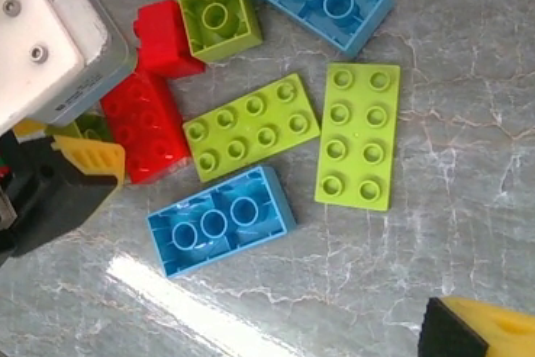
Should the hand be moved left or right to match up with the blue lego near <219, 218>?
Right.
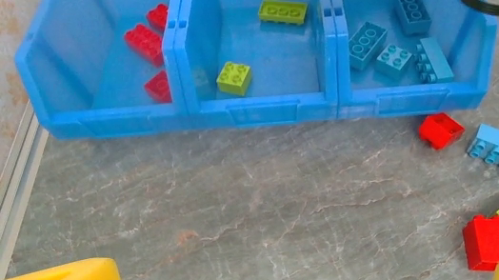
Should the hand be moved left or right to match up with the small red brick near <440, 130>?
Right.
